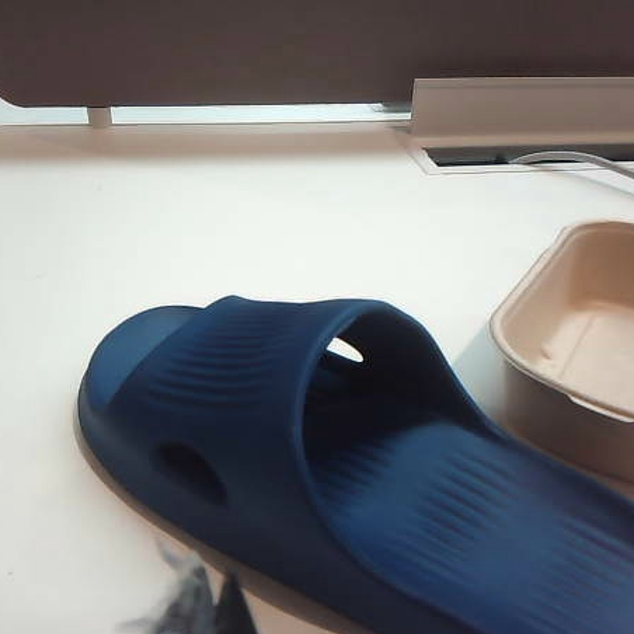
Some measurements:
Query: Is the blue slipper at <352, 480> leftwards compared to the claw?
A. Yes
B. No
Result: B
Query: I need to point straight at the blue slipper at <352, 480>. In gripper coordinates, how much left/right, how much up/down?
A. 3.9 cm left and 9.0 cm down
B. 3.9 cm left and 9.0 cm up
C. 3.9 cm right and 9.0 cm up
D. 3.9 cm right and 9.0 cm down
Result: D
